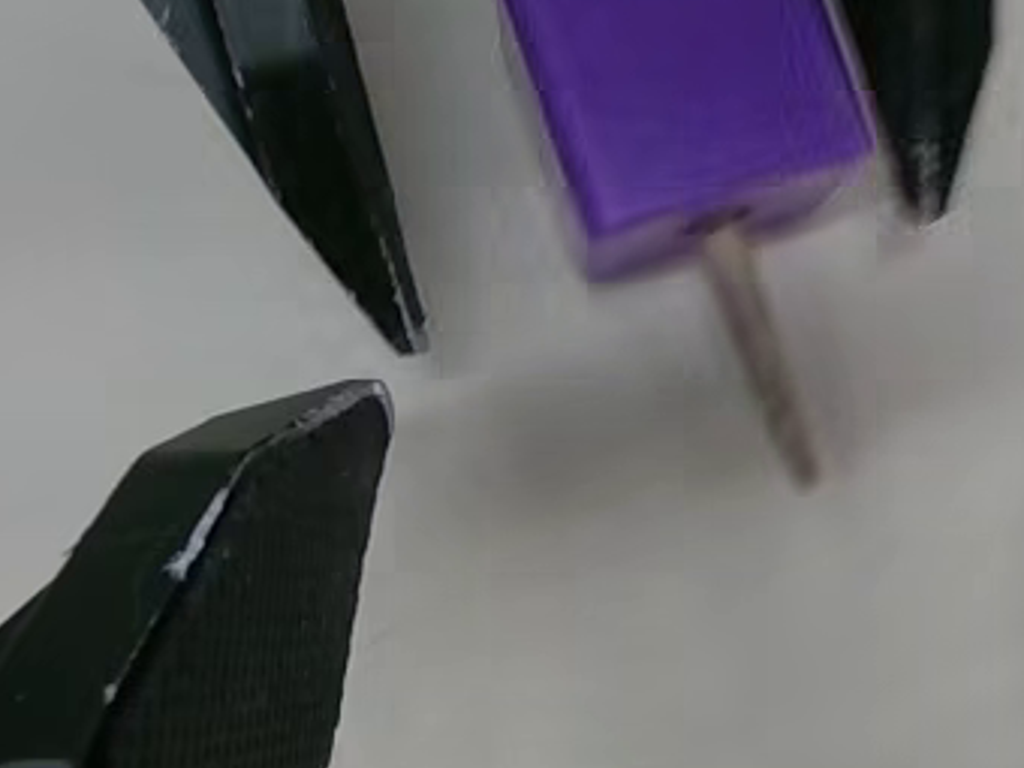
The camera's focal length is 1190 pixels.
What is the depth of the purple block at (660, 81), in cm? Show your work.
Real span ≈ 2.9 cm
Edges: (545, 117), (834, 29)
Span in pixels = √((834 − 545)² + (117 − 29)²) = 302 px
Depth = focal length × real span ÷ span in pixels = 1190 × 2.9 ÷ 302 = 11.4 cm
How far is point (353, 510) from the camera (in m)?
0.095
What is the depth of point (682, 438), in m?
0.135
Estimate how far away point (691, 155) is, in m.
0.112
